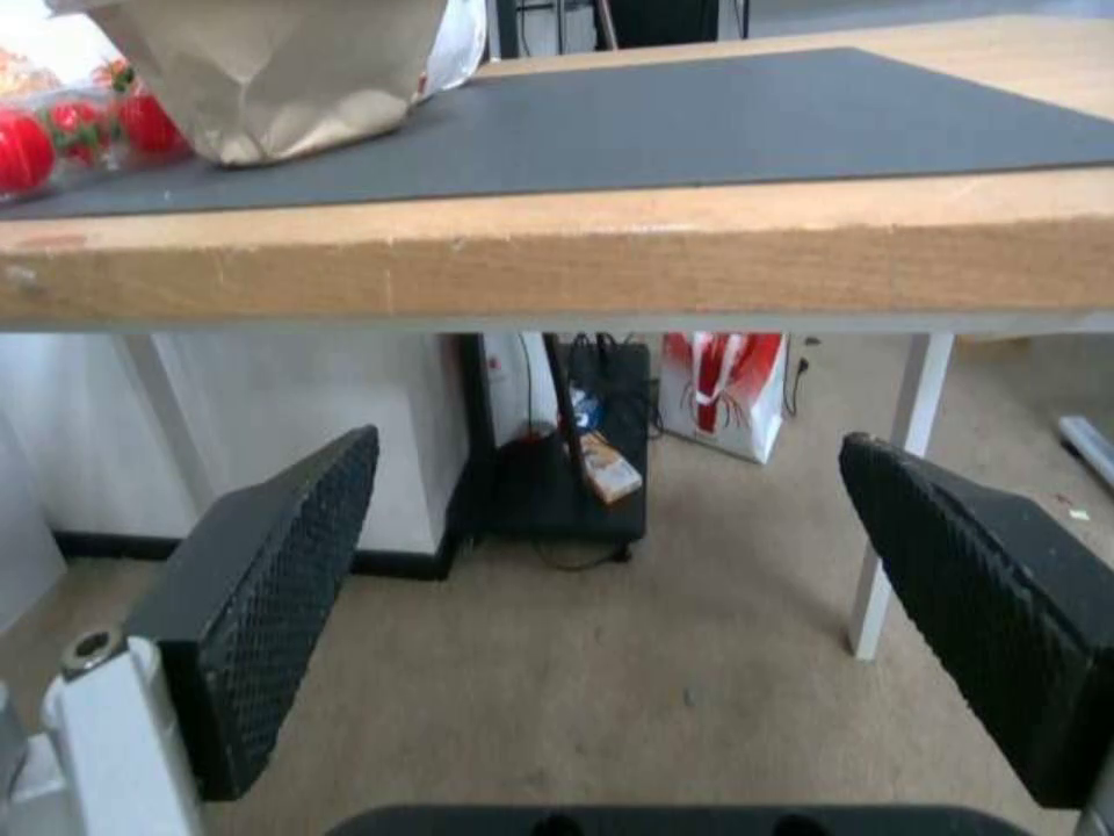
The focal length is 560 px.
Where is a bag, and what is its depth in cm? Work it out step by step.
Pixel: (721, 393)
Endpoints: (659, 392), (782, 399)
Apparent size = sqrt((782 - 659)^2 + (399 - 392)^2) = 123 px
Actual size: about 29.4 cm
Distance = focal length * actual size / apparent size = 560 * 29.4 / 123 = 133.9 cm
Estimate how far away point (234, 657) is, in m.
0.069
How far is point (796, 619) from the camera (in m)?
1.012
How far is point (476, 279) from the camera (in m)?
0.180
